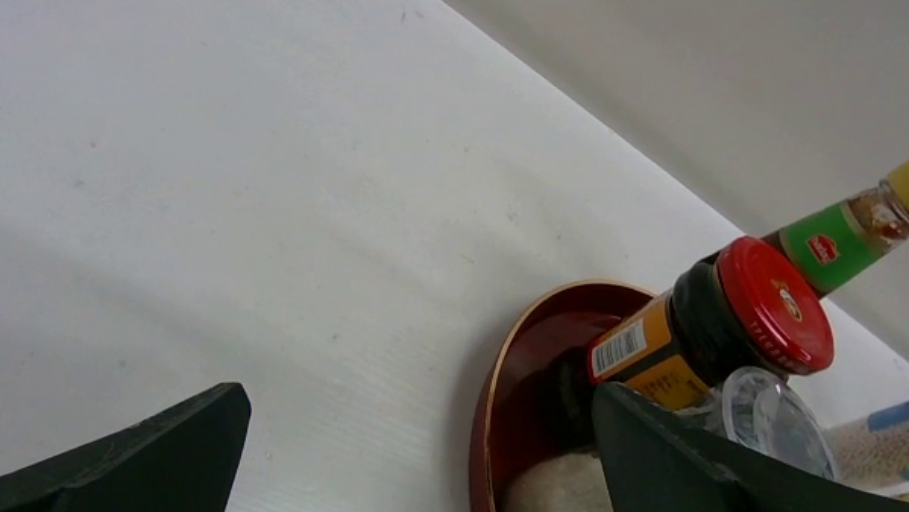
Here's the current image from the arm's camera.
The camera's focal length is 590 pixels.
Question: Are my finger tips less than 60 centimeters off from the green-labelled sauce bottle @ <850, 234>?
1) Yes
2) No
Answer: 1

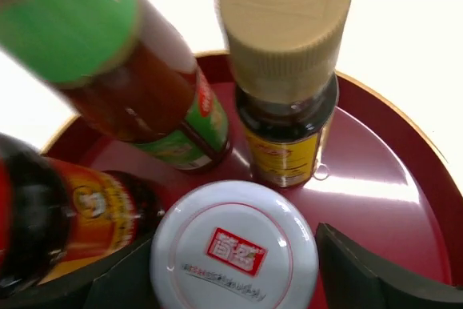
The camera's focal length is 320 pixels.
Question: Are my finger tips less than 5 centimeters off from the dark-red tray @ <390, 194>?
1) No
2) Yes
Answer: 1

